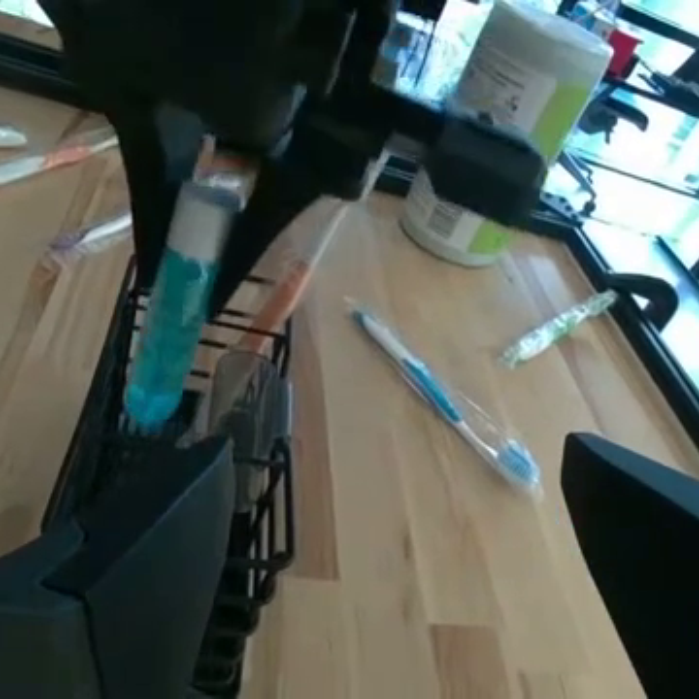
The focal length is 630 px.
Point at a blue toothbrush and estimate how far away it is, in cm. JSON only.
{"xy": [499, 449], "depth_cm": 41.6}
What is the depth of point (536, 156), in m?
0.174
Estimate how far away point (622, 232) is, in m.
3.550
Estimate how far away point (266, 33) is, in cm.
11.4
